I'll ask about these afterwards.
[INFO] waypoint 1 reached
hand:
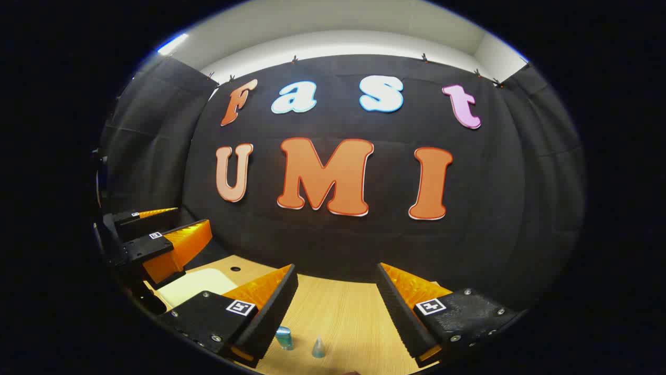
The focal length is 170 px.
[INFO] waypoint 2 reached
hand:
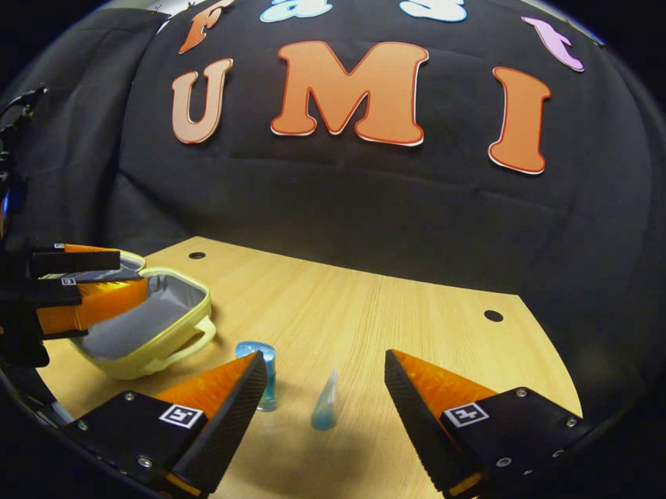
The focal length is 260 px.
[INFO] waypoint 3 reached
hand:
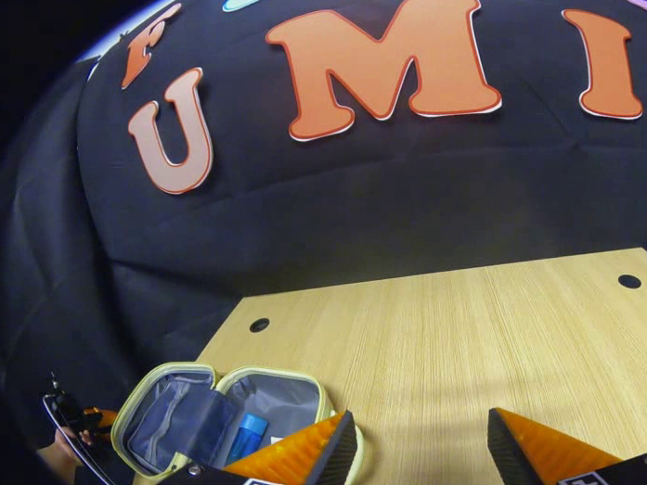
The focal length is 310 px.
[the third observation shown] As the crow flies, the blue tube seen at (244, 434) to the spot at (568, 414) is 0.462 m.
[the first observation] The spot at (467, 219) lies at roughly 0.508 m from the camera.
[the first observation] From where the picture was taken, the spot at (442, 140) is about 0.529 m away.
